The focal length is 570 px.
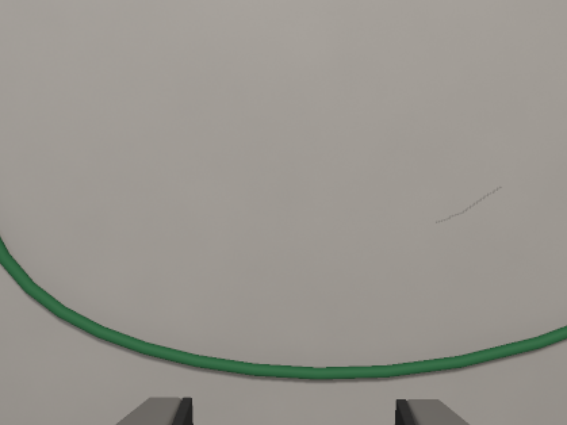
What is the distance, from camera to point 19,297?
217 mm

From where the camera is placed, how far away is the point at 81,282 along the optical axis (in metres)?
0.216

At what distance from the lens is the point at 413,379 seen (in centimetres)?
22.6

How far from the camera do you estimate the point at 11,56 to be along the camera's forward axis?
0.201 metres

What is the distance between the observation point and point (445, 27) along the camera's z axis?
7.91 inches

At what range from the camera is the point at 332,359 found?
224mm

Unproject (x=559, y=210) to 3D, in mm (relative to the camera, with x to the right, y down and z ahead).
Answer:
(103, -1, 214)

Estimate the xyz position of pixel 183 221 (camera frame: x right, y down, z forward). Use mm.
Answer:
(-37, 3, 212)

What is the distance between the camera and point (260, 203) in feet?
0.694

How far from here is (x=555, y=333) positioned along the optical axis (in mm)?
219

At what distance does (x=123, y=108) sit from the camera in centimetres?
20.4
